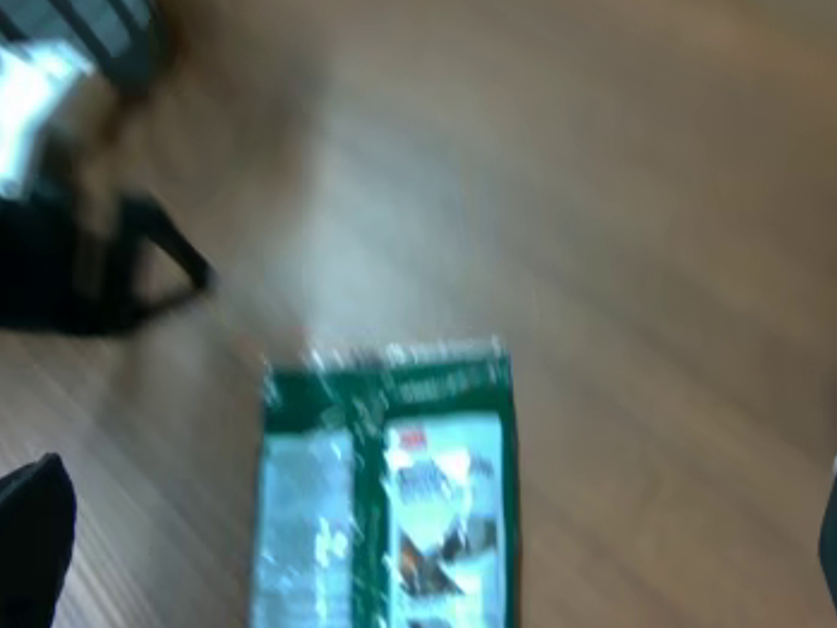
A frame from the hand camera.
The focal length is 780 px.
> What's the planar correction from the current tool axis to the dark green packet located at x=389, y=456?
left by 3.3 centimeters / down by 21.8 centimeters
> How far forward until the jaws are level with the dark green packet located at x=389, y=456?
25.4 centimeters
